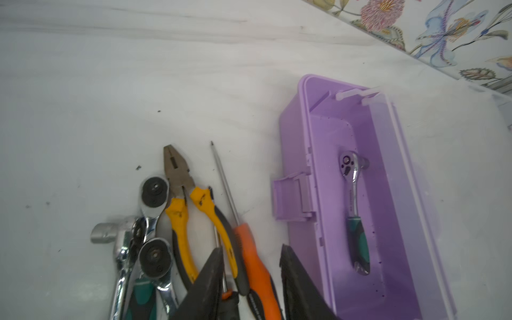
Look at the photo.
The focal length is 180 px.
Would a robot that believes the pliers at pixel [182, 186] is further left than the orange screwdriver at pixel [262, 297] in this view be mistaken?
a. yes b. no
b
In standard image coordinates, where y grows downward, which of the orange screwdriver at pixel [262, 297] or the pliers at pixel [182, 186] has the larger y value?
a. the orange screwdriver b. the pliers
a
